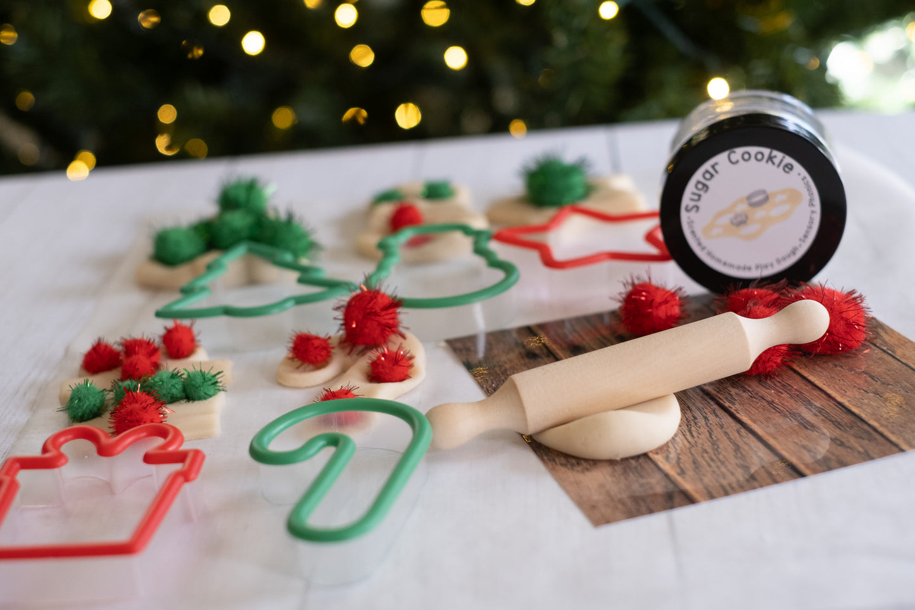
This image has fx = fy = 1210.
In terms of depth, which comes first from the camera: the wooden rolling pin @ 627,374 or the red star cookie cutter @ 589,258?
It's the wooden rolling pin.
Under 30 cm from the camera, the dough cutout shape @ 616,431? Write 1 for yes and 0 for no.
0
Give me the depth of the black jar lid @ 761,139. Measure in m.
The camera is 0.47 m from the black jar lid @ 761,139.
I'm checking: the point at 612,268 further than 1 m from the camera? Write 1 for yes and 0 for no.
0
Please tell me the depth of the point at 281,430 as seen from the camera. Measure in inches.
It's 16 in away.
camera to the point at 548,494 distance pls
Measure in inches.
16 in.
